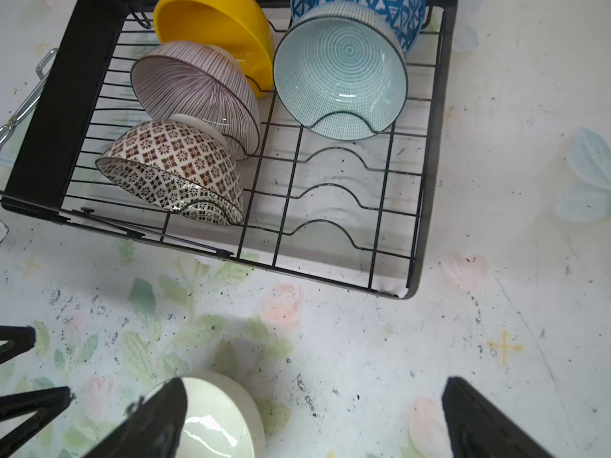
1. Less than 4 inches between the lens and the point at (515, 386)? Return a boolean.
false
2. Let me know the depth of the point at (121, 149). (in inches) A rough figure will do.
8 inches
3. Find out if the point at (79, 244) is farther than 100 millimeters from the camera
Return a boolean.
true
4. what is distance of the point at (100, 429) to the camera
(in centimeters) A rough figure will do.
28 centimeters
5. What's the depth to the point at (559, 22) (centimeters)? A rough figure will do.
26 centimeters
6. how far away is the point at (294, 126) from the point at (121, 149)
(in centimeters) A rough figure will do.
15 centimeters
